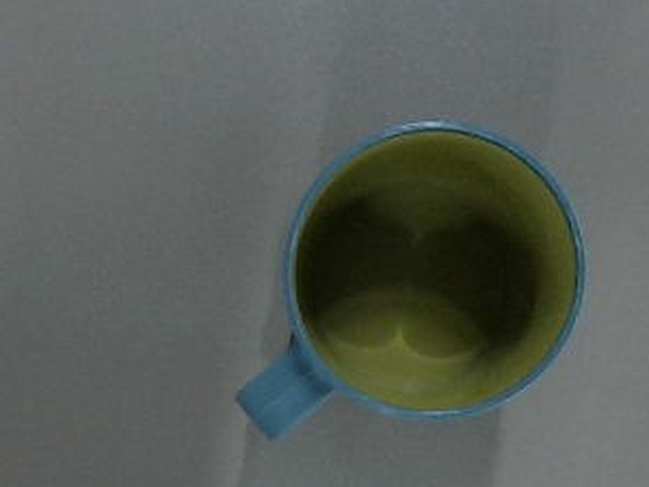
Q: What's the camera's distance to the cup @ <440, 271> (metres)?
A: around 0.370 metres
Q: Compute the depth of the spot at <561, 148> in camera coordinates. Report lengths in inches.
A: around 14.8 inches
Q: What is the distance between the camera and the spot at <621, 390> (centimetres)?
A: around 36.6 centimetres
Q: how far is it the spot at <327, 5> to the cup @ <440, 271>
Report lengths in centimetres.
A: around 10.9 centimetres
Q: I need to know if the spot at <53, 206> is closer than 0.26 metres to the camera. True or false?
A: false
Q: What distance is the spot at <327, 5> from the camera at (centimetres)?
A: around 38.1 centimetres
